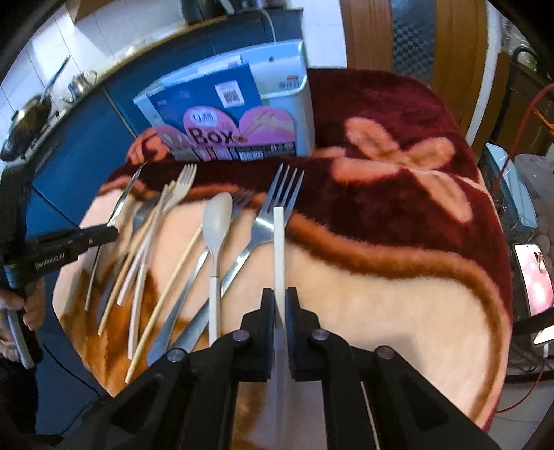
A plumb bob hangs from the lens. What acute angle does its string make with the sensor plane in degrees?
56 deg
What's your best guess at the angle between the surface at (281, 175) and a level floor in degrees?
0 deg
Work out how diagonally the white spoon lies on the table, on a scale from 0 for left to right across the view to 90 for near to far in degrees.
89 deg
